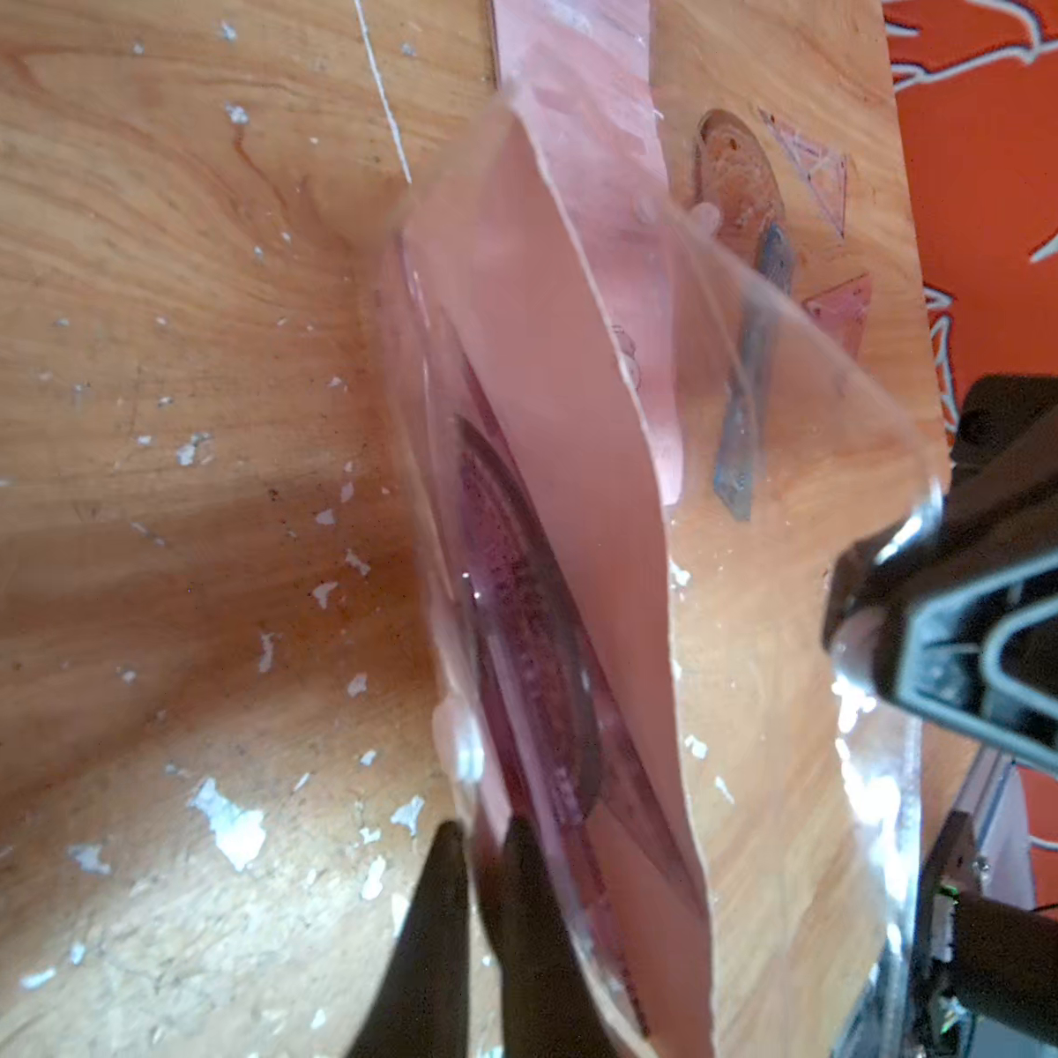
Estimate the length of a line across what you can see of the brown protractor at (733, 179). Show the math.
True span ~ 6.5 cm
Opposite edges: (702, 119), (763, 236)
Span in the image = sqrt((763 - 702)**2 + (236 - 119)**2) = 132 px
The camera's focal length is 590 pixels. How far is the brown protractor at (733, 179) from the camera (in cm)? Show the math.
Depth = focal length * true span / span in the image = 590 * 6.5 / 132 = 29.1 cm
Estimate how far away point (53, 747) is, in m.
0.106
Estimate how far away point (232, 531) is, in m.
0.130
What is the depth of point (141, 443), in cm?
12.0
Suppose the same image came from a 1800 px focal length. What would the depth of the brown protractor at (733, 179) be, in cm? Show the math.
Depth = focal length * true span / span in the image = 1800 * 6.5 / 132 = 88.6 cm
